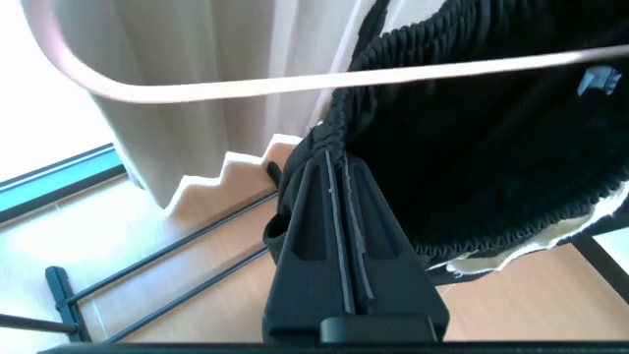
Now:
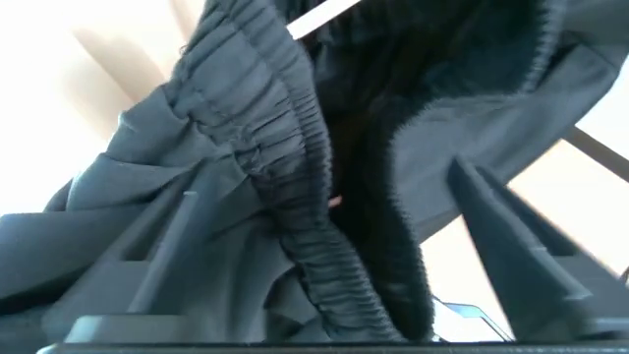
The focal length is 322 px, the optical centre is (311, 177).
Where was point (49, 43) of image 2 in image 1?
out of view
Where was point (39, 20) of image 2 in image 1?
out of view
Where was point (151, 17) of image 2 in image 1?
out of view
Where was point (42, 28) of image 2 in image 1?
out of view
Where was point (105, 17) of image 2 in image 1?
out of view
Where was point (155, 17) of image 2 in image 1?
out of view
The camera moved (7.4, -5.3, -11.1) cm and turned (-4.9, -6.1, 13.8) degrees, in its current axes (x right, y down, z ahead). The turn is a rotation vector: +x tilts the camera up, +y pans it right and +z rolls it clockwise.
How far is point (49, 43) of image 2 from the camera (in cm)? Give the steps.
In image 1: out of view, so can't triangulate
Depth by eye ≈ 52.9 cm
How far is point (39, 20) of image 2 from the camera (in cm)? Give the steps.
In image 1: out of view, so can't triangulate
Depth by eye ≈ 50.6 cm
